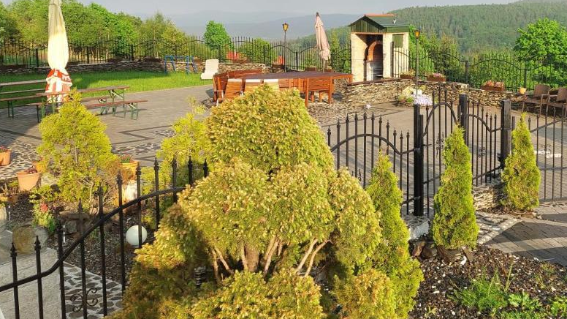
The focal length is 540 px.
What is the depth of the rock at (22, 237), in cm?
552.0
